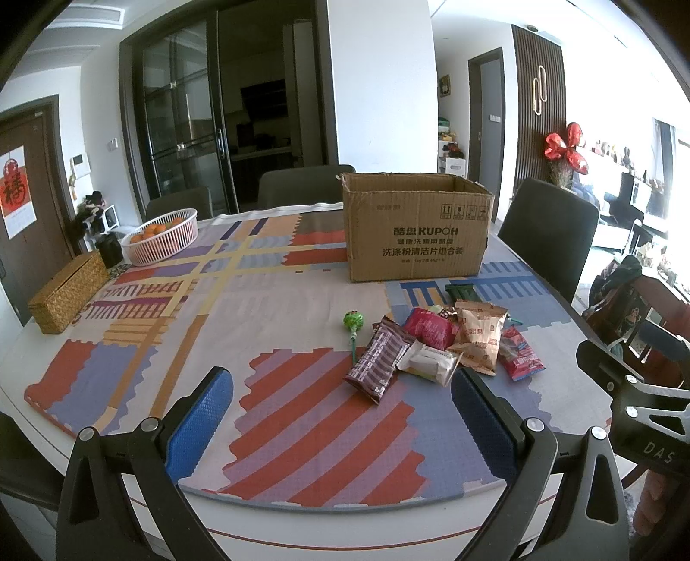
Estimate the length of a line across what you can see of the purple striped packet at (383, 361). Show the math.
Actual size ≈ 3.8 cm
Opposite edges: (365, 350), (395, 369)
Apparent size = √((395 - 365)² + (369 - 350)²) = 36 px
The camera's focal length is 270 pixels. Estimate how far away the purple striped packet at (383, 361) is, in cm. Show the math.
Distance from the camera = focal length × actual size / apparent size = 270 × 3.8 / 36 = 28.5 cm
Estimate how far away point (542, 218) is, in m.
0.67
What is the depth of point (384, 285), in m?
0.42
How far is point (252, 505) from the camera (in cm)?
16.1
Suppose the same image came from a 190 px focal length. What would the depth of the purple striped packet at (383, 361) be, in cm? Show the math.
Distance from the camera = focal length × actual size / apparent size = 190 × 3.8 / 36 = 20.1 cm
